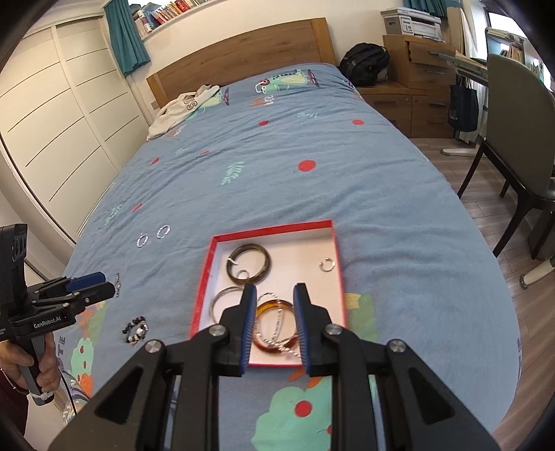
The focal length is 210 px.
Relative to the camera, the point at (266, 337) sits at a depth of 26.1 cm.
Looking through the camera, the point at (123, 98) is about 128.6 cm away.
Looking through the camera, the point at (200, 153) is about 71.5 cm away.
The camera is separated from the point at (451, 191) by 33.5 cm.
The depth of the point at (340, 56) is 116.7 cm.
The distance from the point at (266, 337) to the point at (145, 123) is 224.6 cm.
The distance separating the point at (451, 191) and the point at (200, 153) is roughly 78.3 cm.
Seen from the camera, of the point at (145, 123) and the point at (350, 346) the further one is the point at (145, 123).
